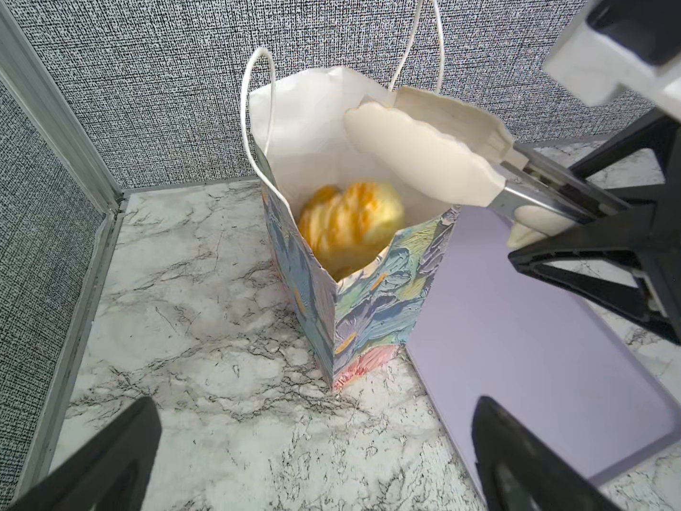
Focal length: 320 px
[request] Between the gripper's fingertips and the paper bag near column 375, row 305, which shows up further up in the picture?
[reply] the paper bag near column 375, row 305
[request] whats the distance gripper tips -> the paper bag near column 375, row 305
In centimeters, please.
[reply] 19.8 cm
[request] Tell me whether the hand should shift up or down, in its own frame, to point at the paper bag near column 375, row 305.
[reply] down
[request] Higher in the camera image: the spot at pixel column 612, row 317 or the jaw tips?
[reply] the spot at pixel column 612, row 317
